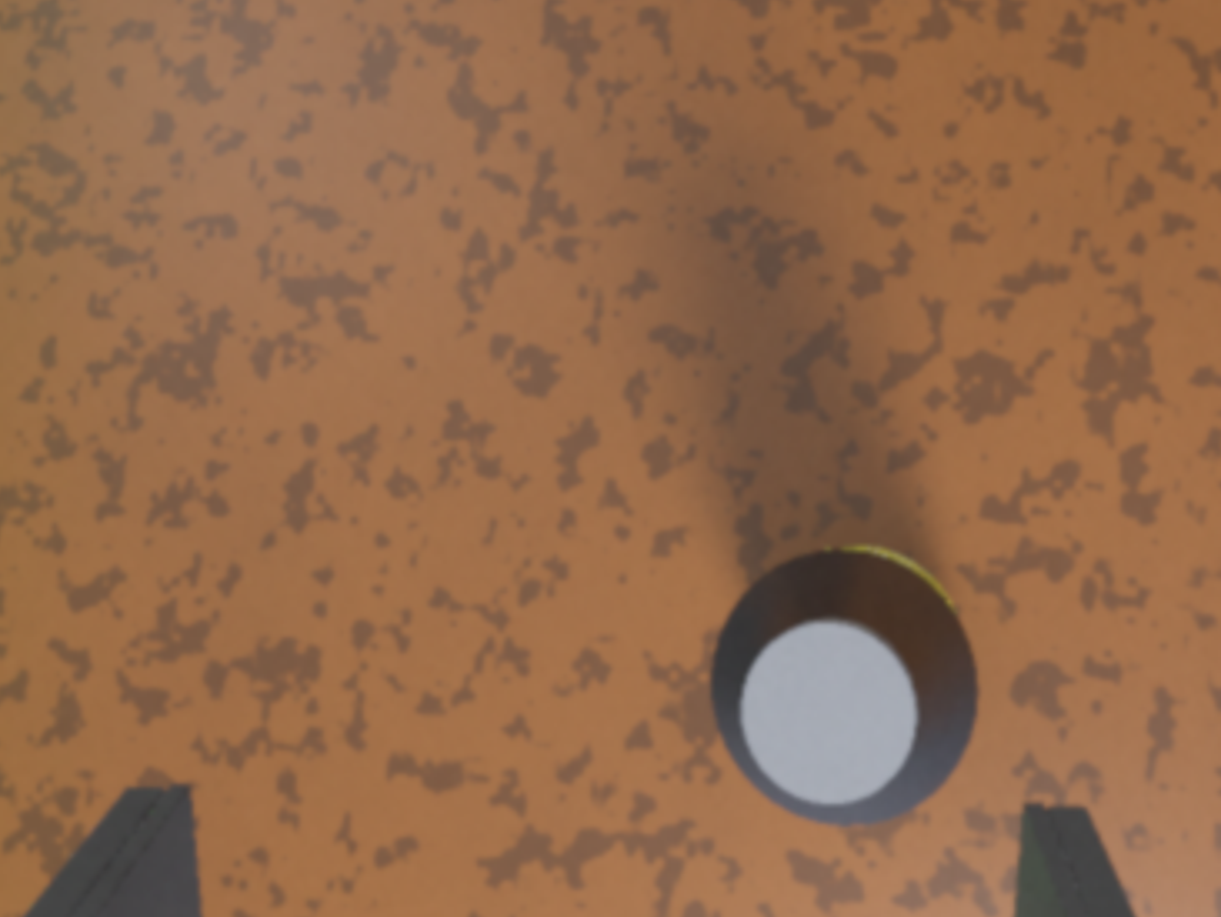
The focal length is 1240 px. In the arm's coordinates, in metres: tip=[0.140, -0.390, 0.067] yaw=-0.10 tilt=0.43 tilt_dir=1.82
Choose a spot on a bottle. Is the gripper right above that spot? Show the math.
Bottle: at (845, 685)
Where the gripper would land: (756, 714)
Gap right in the picture: about 0.016 m
Gap up in the picture: about 0.006 m
Picture right, in the arm's axes = (cos(yaw), sin(yaw)) = (cos(-0.10), sin(-0.10)) = (0.995, -0.100)
Picture up, in the arm's axes = (-sin(yaw), cos(yaw)) = (0.100, 0.995)
Move = gap right * picture right + gap up * picture up = 0.016 * (0.995, -0.100) + 0.006 * (0.100, 0.995) = (0.017, 0.004) m
Goal = tip + move = (0.140, -0.390) + (0.017, 0.004) = (0.157, -0.386) m
Length of the move = sqrt(0.017^2 + 0.004^2) = 0.017 m
Lined up (within 0.02 m)? 0.017 < 0.02, so yes
